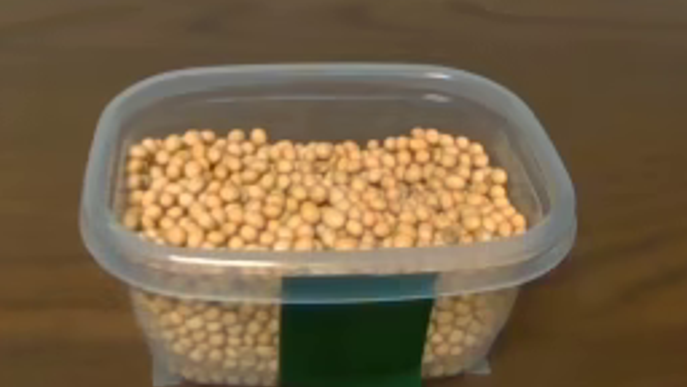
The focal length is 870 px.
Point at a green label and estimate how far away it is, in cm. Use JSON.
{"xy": [355, 337], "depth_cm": 26.9}
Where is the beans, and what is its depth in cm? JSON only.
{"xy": [320, 186], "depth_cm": 31.4}
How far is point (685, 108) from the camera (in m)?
0.458
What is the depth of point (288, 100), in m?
0.342
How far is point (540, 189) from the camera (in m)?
0.283
